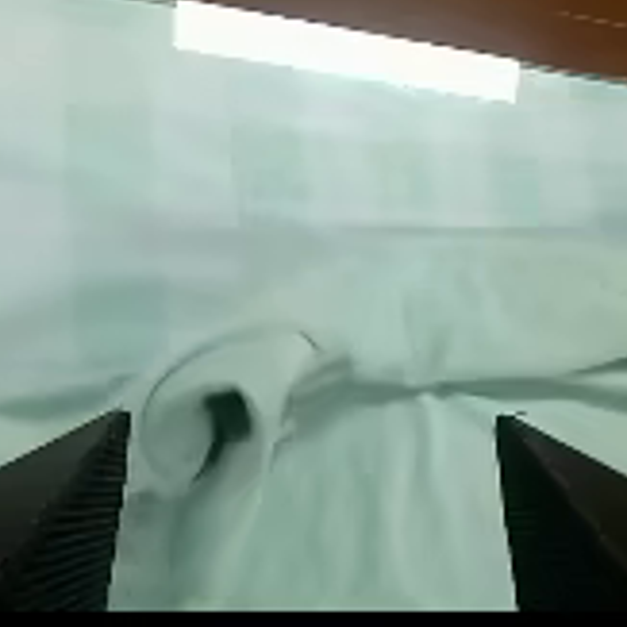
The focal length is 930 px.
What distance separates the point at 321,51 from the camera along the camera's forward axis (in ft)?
1.477

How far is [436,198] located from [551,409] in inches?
4.80

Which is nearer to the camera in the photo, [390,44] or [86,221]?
[86,221]

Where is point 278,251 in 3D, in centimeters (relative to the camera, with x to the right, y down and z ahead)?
(-1.5, -2.7, 41.2)

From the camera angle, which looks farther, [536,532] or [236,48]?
[236,48]

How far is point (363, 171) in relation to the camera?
0.444 metres

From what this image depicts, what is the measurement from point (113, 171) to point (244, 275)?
7.0 centimetres

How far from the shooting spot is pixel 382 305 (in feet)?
1.414

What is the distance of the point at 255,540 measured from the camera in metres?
0.376

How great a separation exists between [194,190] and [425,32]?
6.64 inches

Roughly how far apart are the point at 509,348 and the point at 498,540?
93 mm

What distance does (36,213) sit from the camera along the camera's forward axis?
14.36 inches

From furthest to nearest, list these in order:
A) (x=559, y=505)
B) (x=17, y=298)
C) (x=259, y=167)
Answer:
(x=259, y=167) → (x=17, y=298) → (x=559, y=505)

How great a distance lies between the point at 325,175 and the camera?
17.05 inches

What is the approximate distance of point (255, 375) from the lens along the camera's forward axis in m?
0.389

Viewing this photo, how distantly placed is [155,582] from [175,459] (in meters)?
0.047

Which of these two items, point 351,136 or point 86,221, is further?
point 351,136

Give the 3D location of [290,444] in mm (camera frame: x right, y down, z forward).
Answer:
(-10, 56, 393)

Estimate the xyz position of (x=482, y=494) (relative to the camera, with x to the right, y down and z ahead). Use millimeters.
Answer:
(79, 85, 434)

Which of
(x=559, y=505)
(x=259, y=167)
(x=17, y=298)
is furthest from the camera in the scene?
(x=259, y=167)

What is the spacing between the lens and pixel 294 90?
43.7 cm

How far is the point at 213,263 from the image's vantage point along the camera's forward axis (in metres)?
0.395

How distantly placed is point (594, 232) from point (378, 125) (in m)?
0.142
